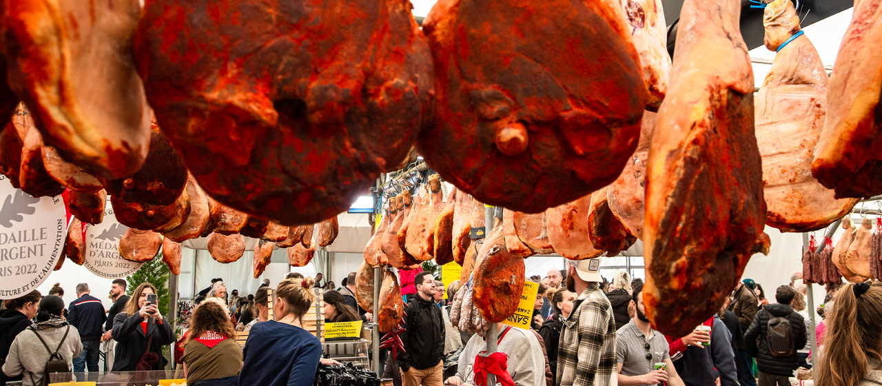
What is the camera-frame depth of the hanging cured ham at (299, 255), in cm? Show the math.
Opposite edges: (287, 250), (315, 250)
True size across the line of sight ≈ 28.1 cm
Apparent size = 315 - 287 = 28 px
Focal length ≈ 610 px
Depth = focal length × true size / apparent size = 610 × 28.1 / 28 = 612.2 cm
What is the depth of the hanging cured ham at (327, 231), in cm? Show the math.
Opposite edges: (336, 216), (321, 246)
True size across the line of sight ≈ 29.2 cm
Apparent size = √((336 - 321)² + (246 - 216)²) = 34 px
Depth = focal length × true size / apparent size = 610 × 29.2 / 34 = 523.9 cm
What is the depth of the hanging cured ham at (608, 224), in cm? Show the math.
Opposite edges: (592, 193), (626, 249)
True size across the line of sight ≈ 22.8 cm
Apparent size = √((626 - 592)² + (249 - 193)²) = 66 px
Depth = focal length × true size / apparent size = 610 × 22.8 / 66 = 210.7 cm
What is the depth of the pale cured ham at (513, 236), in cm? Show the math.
Opposite edges: (503, 208), (527, 257)
True size across the line of sight ≈ 25.3 cm
Apparent size = √((527 - 503)² + (257 - 208)²) = 55 px
Depth = focal length × true size / apparent size = 610 × 25.3 / 55 = 280.6 cm
